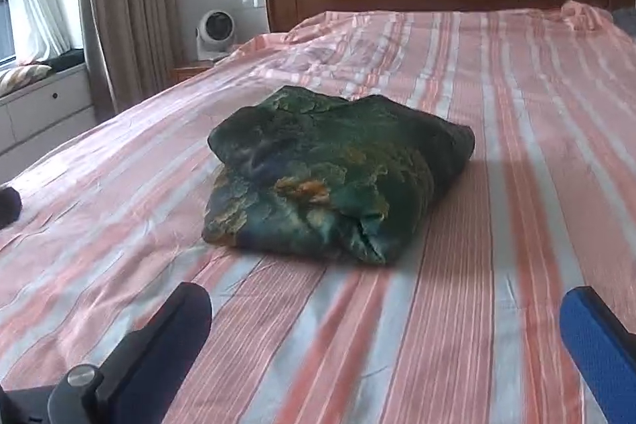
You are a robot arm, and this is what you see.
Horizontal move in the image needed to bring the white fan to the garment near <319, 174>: right.
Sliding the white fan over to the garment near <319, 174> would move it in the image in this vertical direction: down.
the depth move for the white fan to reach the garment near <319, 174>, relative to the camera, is closer
